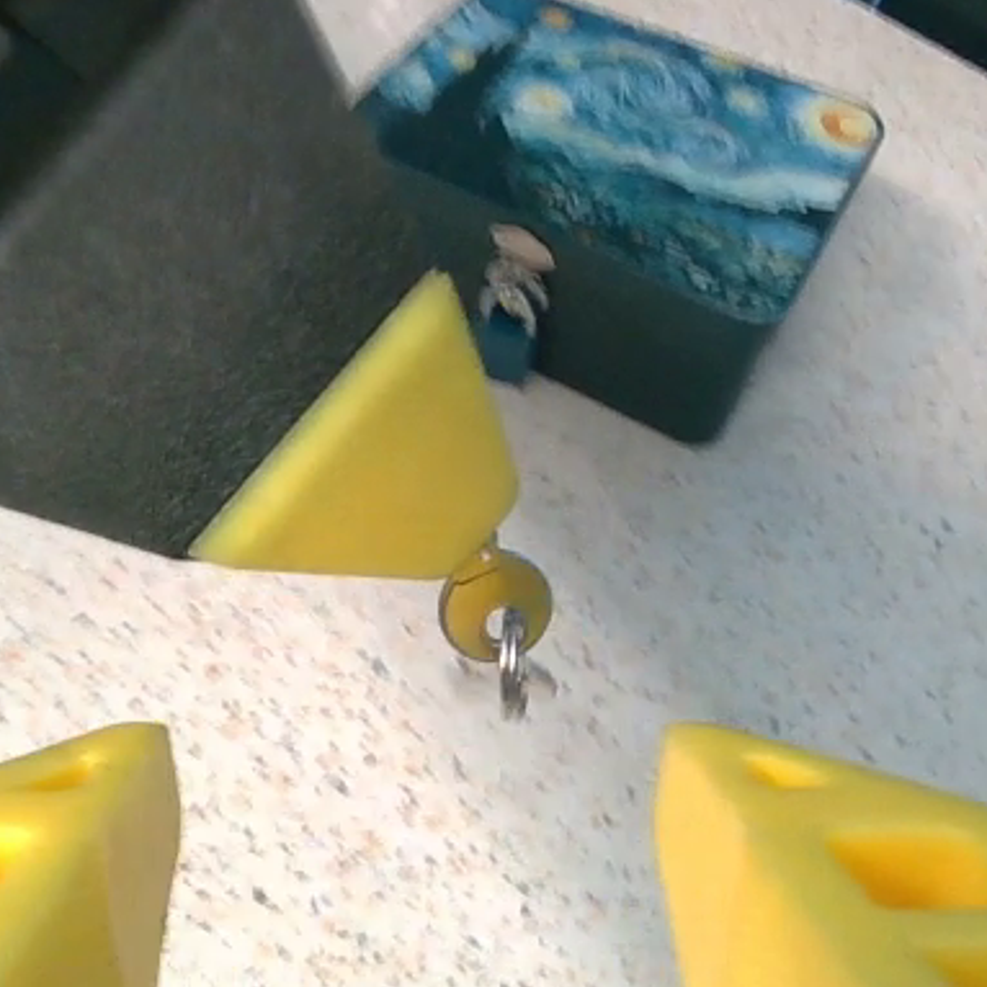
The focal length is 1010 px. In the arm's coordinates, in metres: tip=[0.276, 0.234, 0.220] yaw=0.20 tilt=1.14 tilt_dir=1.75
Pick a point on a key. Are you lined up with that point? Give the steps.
Key: at (493, 604)
Spot straight below the gripper: below the picture
Offset right in the picture: about 0.011 m
Offset up in the picture: about 0.027 m
Picture right, in the arm's axes = (cos(yaw), sin(yaw)) = (cos(0.20), sin(0.20)) = (0.980, 0.199)
Picture up, in the arm's axes = (-sin(yaw), cos(yaw)) = (-0.199, 0.980)
Move = offset right * picture right + offset up * picture up = 0.011 * (0.980, 0.199) + 0.027 * (-0.199, 0.980) = (0.005, 0.029) m
Goal = tip + move = (0.276, 0.234) + (0.005, 0.029) = (0.281, 0.263) m
Length of the move = sqrt(0.005^2 + 0.029^2) = 0.029 m
Lined up (within 0.02 m)? 0.029 >= 0.02, so no
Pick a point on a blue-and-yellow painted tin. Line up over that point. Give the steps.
Blue-and-yellow painted tin: at (630, 158)
Spot straight below the gripper: below the picture
Offset right in the picture: about 0.084 m
Offset up in the picture: about 0.260 m
Picture right, in the arm's axes = (cos(yaw), sin(yaw)) = (cos(0.20), sin(0.20)) = (0.980, 0.199)
Picture up, in the arm's axes = (-sin(yaw), cos(yaw)) = (-0.199, 0.980)
Move = offset right * picture right + offset up * picture up = 0.084 * (0.980, 0.199) + 0.260 * (-0.199, 0.980) = (0.031, 0.272) m
Goal = tip + move = (0.276, 0.234) + (0.031, 0.272) = (0.307, 0.506) m
Length of the move = sqrt(0.031^2 + 0.272^2) = 0.274 m
Lined up before the move (within 0.02 m)? 0.274 >= 0.02, so no
